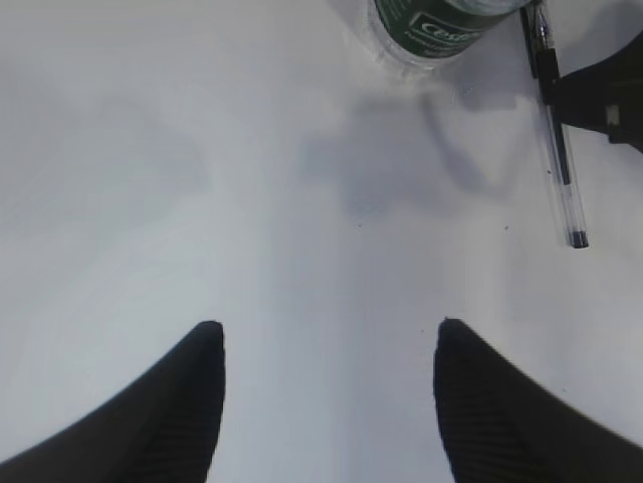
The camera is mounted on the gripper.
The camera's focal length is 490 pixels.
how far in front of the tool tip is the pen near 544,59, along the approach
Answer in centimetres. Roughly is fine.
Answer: Looks like 19 cm.
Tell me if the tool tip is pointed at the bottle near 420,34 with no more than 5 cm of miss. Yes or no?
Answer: No
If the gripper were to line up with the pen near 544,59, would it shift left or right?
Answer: My answer: right.
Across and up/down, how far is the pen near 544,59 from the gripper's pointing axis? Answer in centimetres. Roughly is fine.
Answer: It's 12 cm to the right and 6 cm up.
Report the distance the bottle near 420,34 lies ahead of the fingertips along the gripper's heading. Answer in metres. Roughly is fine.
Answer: The bottle near 420,34 is 0.13 m ahead.
